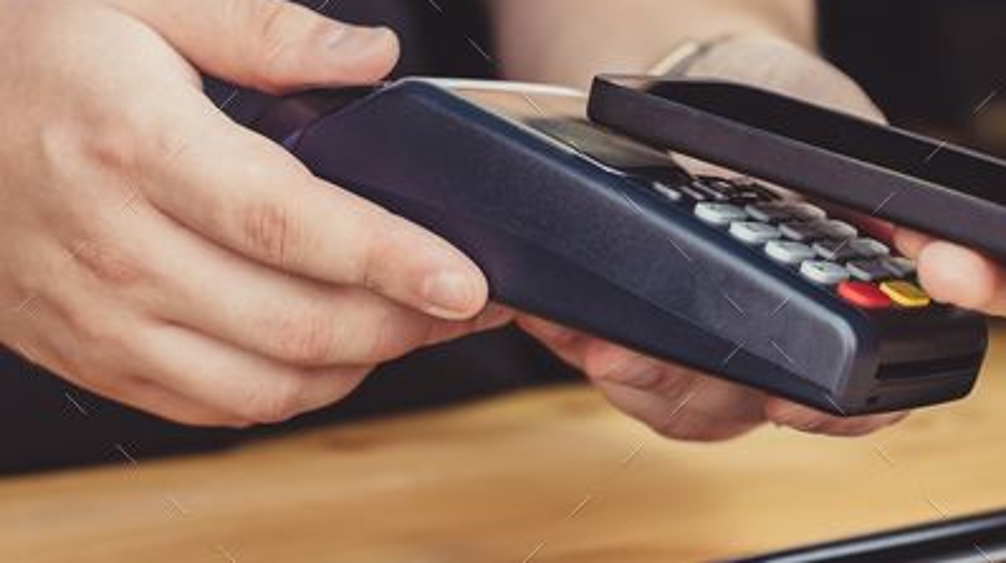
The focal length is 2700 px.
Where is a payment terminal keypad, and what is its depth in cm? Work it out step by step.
Pixel: (802, 241)
Edges: (653, 183), (928, 299)
Size in pixels = sqrt((928 - 653)**2 + (299 - 183)**2) = 298 px
True size ~ 6.8 cm
Depth = focal length * true size / size in pixels = 2700 * 6.8 / 298 = 61.6 cm
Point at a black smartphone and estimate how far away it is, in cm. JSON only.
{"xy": [885, 172], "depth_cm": 58.1}
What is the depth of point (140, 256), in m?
0.665
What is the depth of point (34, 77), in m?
0.669
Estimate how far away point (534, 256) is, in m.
0.604
